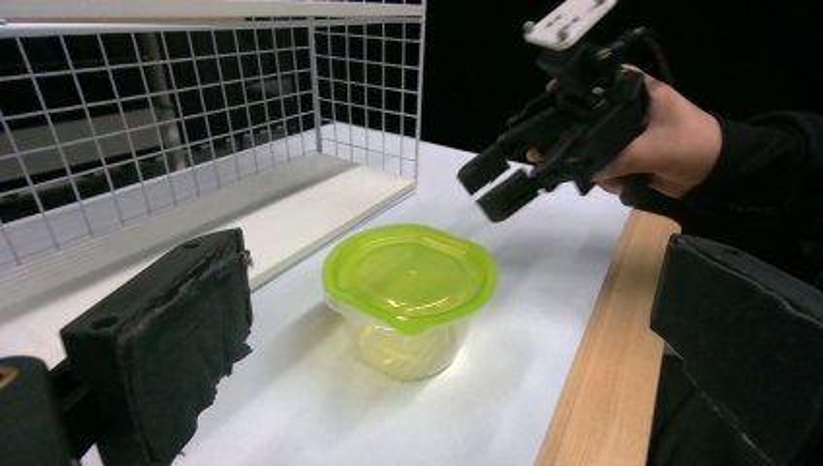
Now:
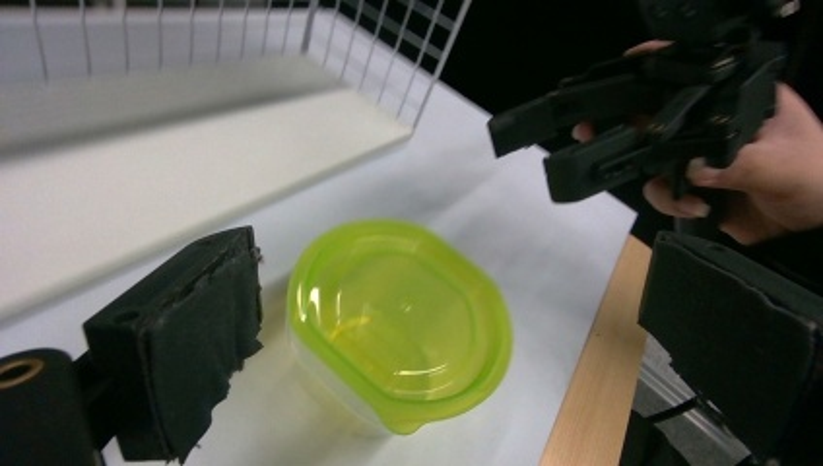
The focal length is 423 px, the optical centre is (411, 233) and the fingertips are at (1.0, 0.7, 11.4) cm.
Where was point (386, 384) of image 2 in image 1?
[402, 312]
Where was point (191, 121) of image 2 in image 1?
[245, 214]
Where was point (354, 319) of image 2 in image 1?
[374, 288]
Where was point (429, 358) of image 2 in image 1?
[436, 296]
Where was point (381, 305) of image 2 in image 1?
[393, 276]
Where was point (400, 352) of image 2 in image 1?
[411, 296]
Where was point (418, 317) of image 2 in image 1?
[422, 276]
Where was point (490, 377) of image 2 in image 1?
[481, 293]
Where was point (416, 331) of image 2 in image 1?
[422, 284]
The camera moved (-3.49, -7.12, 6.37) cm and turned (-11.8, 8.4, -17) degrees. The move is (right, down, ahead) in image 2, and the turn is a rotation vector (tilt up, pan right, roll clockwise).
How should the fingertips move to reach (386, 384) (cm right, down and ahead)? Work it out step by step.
In image 1: (402, 312)
Lens distortion: small
Without the rotation = (402, 312) rotated by (11.8, -8.4, 17) degrees = (331, 210)
Parallax in y = 210 - 384 = -174 px
Pixels from centre = 210 - 233 = -23 px
Depth = (focal length * move down - pixels from centre * move ahead) / parallax = (423 * (-7.12) - (-23) * 6.37) / (-174) = (-3011.76 - (-146.51)) / (-174) = -2865.25 / (-174) = 16.5 cm
Right of the camera = (x - centre x) * depth / focal length = (386 - 411) * 16.5 / 423 = -1.0 cm
Down from the camera = (y - centre y) * depth / focal length = (384 - 233) * 16.5 / 423 = 5.9 cm
From the fingertips = (right, down, depth) - fingertips = (-1.0, 5.9, 16.5) - (1.0, 0.7, 11.4) = (-2.0, 5.2, 5.1) cm
If I closed now, would that point be between the fingertips? no
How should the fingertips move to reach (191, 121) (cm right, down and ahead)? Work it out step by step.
In image 1: (245, 214)
Lens distortion: small
Without the rotation = (245, 214) rotated by (11.8, -8.4, 17) degrees = (188, 57)
Parallax in y = 57 - 121 = -64 px
Pixels from centre = 57 - 233 = -176 px
Depth = (focal length * move down - pixels from centre * move ahead) / parallax = (423 * (-7.12) - (-176) * 6.37) / (-64) = (-3011.76 - (-1121.12)) / (-64) = -1890.64 / (-64) = 29.5 cm
Right of the camera ~ -15.5 cm
Down from the camera ~ -7.9 cm
From the fingertips = (right, down, depth) - fingertips = (-15.5, -7.9, 29.5) - (1.0, 0.7, 11.4) = (-16.5, -8.6, 18.1) cm
If I closed now, would that point be between the fingertips? no
